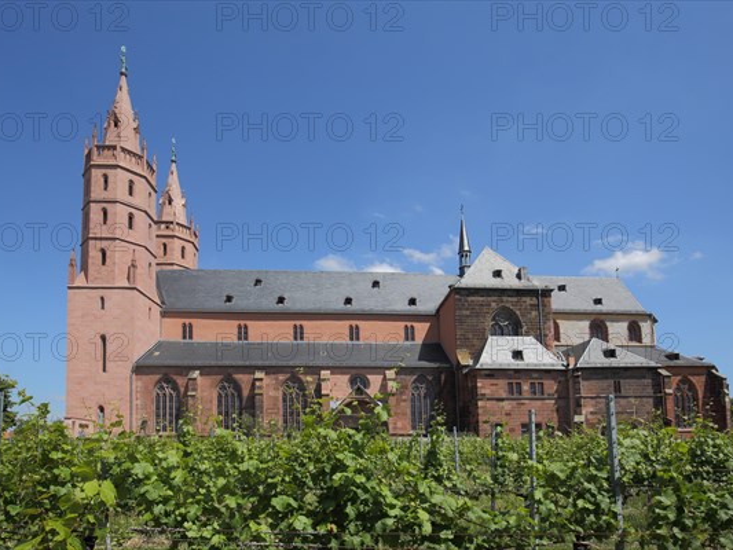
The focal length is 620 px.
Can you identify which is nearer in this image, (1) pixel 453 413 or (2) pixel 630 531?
(2) pixel 630 531

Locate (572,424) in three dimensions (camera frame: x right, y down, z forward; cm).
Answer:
(1100, 797, 3342)

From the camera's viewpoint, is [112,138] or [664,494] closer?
[664,494]

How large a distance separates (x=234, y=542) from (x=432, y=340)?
35.0 meters

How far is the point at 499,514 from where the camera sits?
6.17 meters

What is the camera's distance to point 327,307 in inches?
1608

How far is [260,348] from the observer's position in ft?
126

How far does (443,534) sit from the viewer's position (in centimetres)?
588

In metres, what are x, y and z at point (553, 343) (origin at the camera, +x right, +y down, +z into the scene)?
(11.64, 4.25, 38.97)

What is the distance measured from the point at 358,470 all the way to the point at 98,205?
1366 inches

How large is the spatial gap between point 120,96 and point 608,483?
126 feet

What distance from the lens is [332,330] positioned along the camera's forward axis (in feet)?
133

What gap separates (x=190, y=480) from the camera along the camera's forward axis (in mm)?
7556

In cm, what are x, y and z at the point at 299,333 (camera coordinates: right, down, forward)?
(-438, 380, 4012)

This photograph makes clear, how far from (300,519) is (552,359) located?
31.1m

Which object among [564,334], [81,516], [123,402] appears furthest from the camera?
[564,334]

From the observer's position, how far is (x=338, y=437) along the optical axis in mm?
6561

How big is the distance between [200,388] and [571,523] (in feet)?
98.3

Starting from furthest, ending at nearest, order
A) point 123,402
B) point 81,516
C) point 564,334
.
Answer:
point 564,334 > point 123,402 > point 81,516

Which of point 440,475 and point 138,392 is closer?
point 440,475

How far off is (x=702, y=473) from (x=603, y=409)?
77.6 ft

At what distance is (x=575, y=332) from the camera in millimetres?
43386

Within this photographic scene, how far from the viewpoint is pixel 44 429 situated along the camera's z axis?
7.86 meters
